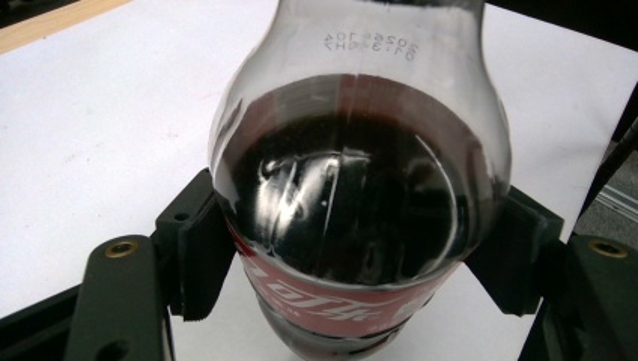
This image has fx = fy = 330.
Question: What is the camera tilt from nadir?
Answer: 35 deg

